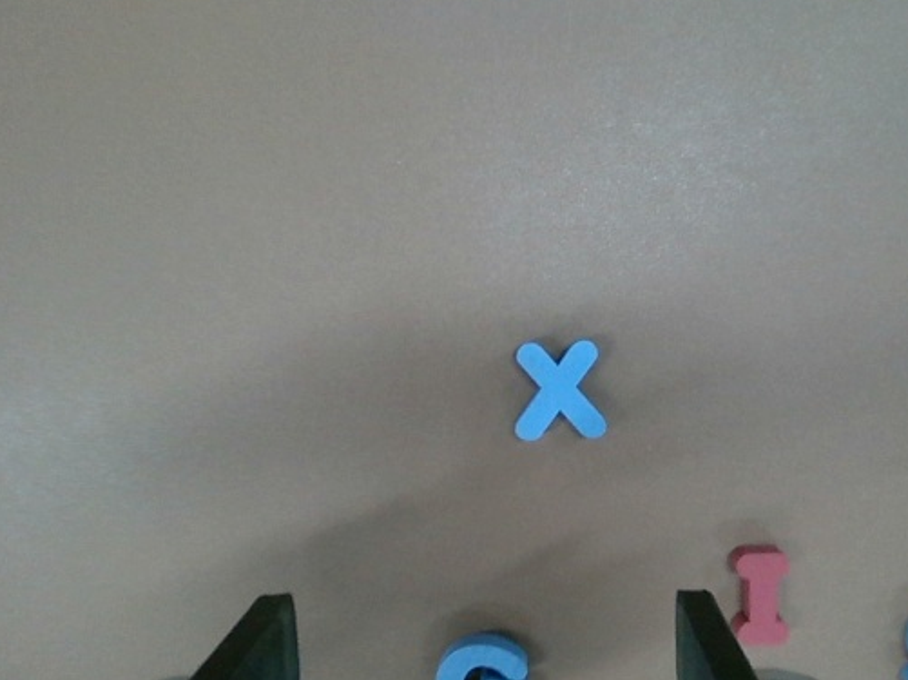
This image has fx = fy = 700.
The range from the camera to the small pink-red letter is two hundred twenty-four millimetres.
Relative to the gripper, the small pink-red letter is on the right.
